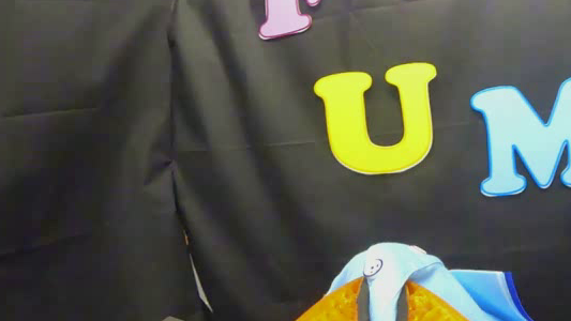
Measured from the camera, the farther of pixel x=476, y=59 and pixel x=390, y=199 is pixel x=390, y=199.
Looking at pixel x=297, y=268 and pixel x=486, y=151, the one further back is pixel x=297, y=268.
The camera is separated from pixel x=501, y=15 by 680 millimetres.
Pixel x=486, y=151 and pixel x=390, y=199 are 288 millimetres apart.
